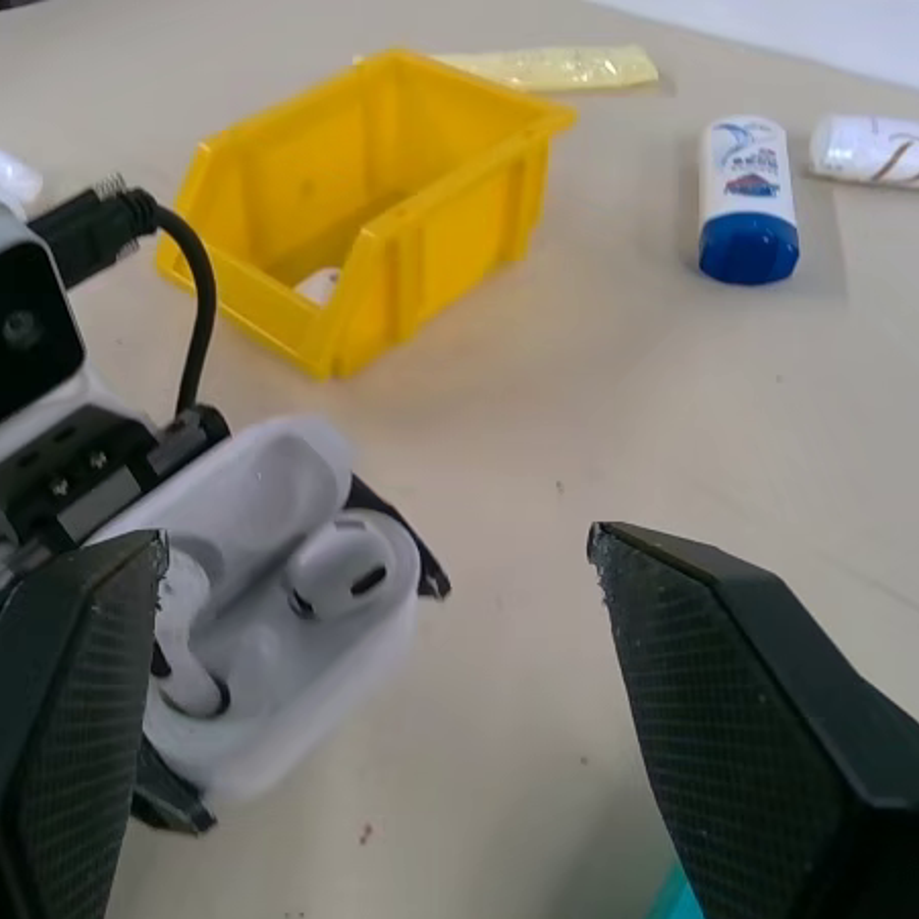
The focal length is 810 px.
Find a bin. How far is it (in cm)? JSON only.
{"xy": [400, 174], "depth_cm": 46.5}
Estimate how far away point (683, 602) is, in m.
0.08
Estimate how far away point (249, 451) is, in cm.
13.5
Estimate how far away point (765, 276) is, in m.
0.41
